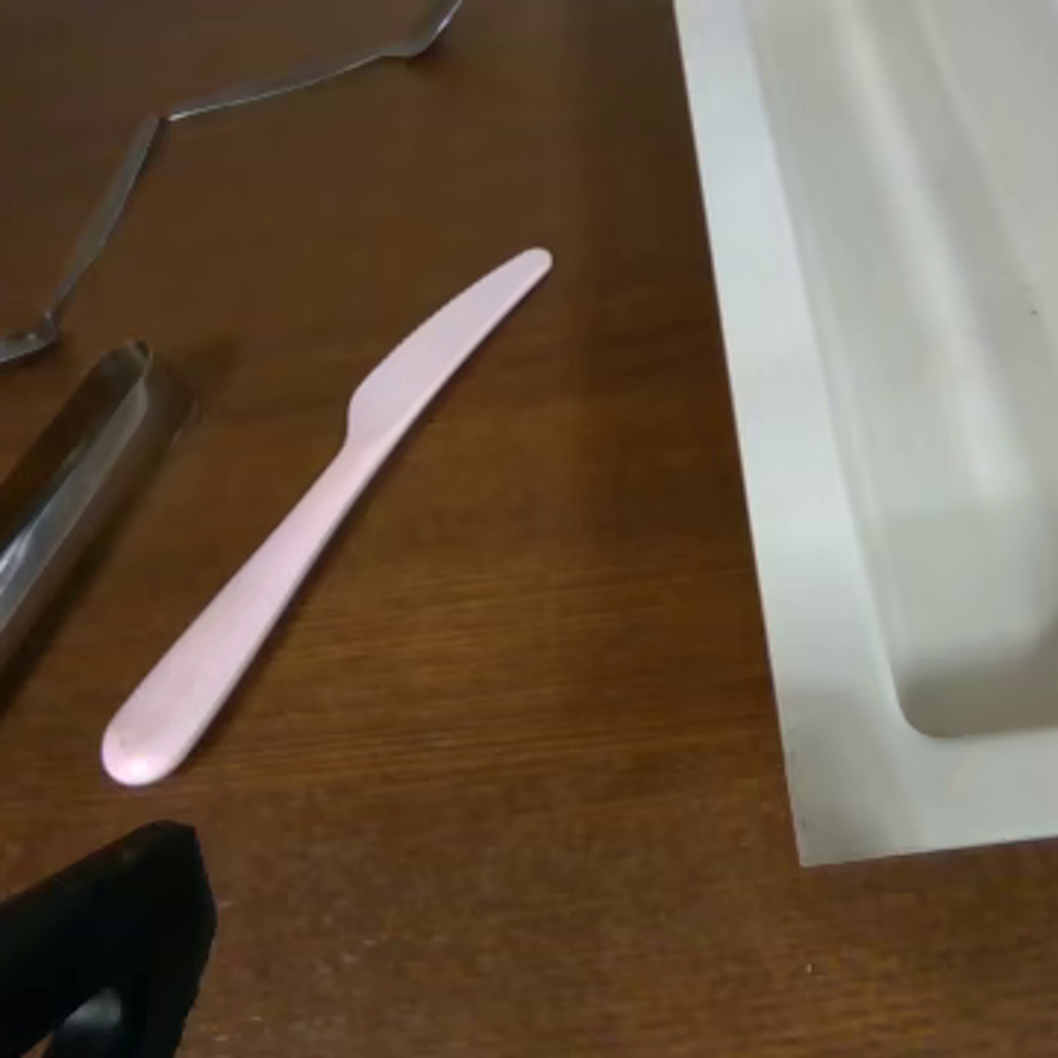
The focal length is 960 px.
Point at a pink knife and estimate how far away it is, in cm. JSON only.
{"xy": [157, 724], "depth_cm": 21.6}
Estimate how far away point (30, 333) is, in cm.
29.6
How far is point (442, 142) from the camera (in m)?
0.32
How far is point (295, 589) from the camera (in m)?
0.23
